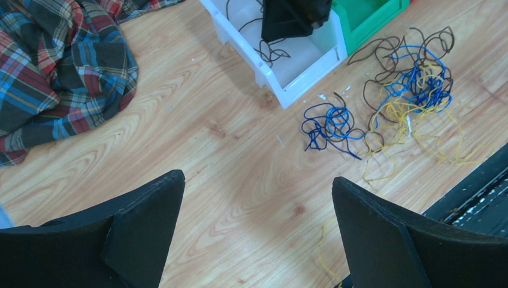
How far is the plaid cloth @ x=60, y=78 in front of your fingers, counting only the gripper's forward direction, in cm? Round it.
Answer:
Around 23 centimeters forward.
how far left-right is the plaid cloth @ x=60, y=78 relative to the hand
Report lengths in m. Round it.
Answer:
From here, 0.30 meters left.
